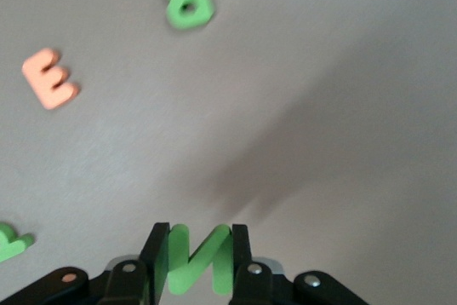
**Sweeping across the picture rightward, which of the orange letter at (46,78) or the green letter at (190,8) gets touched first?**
the orange letter

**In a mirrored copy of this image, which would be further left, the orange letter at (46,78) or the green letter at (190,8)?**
the green letter

